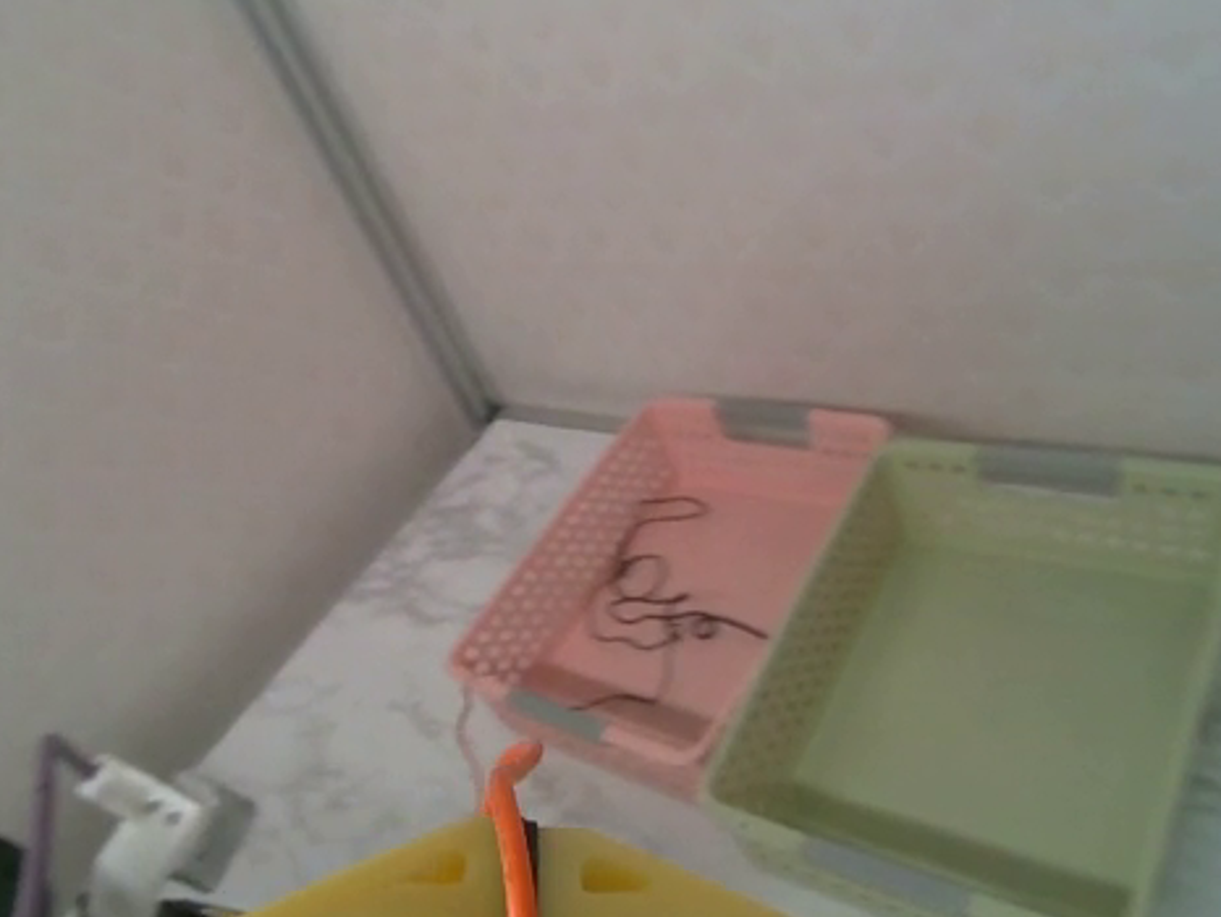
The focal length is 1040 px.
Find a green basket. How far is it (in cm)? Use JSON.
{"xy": [962, 740], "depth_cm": 59.9}
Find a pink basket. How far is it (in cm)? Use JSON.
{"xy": [630, 682], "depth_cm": 73.4}
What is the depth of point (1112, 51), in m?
0.522
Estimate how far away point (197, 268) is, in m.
0.876
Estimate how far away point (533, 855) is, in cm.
8.2
